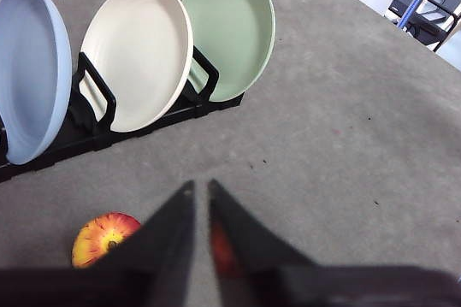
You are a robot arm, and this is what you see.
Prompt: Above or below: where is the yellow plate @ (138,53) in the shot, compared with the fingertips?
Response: Above.

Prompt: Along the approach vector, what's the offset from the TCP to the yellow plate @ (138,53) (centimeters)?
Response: ~42.6 cm.

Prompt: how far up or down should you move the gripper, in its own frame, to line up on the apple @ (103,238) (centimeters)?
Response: 16.4 cm down.

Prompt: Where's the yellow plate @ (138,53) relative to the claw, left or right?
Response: Left.

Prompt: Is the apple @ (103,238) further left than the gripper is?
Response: Yes.

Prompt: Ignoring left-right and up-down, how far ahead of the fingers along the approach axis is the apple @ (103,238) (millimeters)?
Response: ~194 mm.

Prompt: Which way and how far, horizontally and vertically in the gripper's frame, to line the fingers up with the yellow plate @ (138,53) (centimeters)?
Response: 8.7 cm left, then 3.8 cm down.

